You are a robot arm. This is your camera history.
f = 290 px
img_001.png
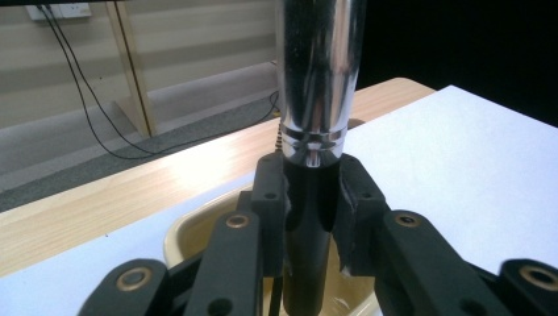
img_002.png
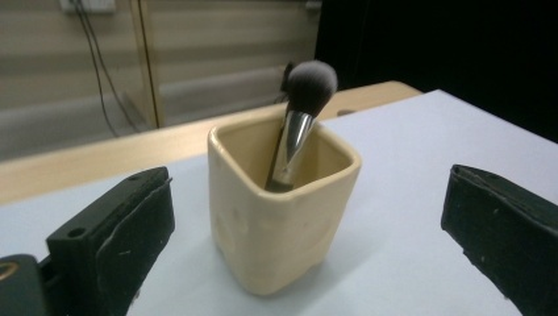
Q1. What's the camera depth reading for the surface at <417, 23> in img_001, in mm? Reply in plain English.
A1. 1057 mm, roughly.

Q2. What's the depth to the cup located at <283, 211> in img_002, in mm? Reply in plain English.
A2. The cup located at <283, 211> in img_002 sits about 152 mm away.

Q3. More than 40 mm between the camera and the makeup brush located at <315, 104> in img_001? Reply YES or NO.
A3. YES

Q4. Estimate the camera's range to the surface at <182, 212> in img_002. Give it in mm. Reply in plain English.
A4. Approximately 266 mm.

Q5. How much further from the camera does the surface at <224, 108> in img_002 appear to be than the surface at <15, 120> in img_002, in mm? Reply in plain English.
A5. Roughly 636 mm.

